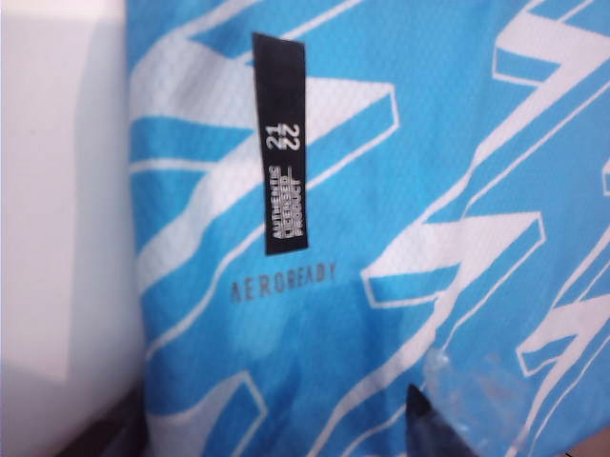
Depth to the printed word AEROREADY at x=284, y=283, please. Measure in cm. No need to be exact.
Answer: 11 cm
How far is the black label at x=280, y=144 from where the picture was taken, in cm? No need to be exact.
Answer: 10 cm
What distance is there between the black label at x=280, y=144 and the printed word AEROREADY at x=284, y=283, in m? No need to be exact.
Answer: 0.04 m
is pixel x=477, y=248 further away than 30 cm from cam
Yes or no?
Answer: No
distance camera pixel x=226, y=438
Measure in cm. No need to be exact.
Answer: 11 cm
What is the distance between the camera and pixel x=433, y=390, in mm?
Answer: 149 mm
